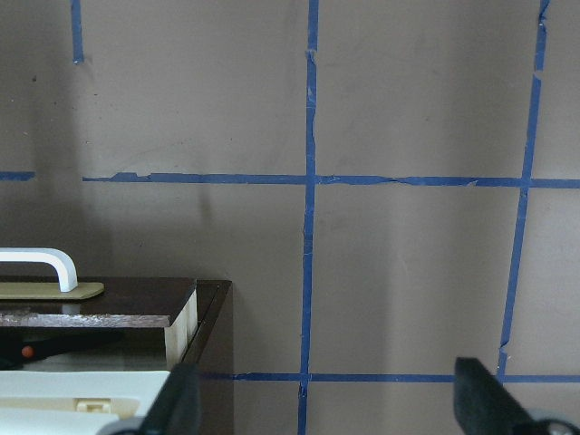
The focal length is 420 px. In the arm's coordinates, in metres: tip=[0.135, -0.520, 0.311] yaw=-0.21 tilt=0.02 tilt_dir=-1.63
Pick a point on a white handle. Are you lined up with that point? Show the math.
White handle: pixel (55, 257)
Going straight down, the gripper lands at: (302, 231)
Error right in the picture ≈ -0.210 m
Error up in the picture ≈ 0.002 m
Picture right, in the arm's axes = (cos(yaw), sin(yaw)) = (cos(-0.21), sin(-0.21)) = (0.978, -0.208)
Picture up, in the arm's axes = (-sin(yaw), cos(yaw)) = (0.208, 0.978)
Move = error right × picture right + error up × picture up = -0.210 × (0.978, -0.208) + 0.002 × (0.208, 0.978) = (-0.205, 0.046) m
New position = tip + move = (0.135, -0.520) + (-0.205, 0.046) = (-0.070, -0.474) m
Distance to move = √((-0.205)² + 0.046²) = 0.210 m
Lined up (within 0.02 m)? 0.210 ≥ 0.02, so no
